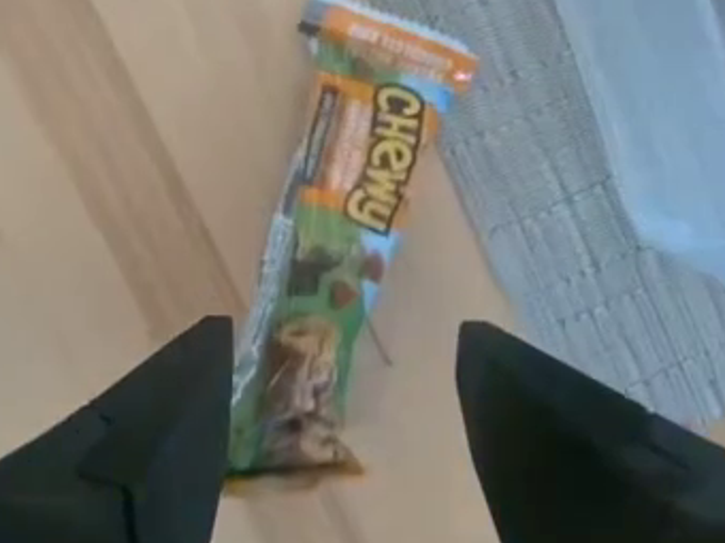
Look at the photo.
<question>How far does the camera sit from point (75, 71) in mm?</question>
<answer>153 mm</answer>
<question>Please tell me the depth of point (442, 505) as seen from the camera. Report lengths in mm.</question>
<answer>186 mm</answer>
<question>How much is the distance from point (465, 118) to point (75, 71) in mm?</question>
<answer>94 mm</answer>
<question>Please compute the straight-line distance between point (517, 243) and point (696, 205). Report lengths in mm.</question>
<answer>46 mm</answer>
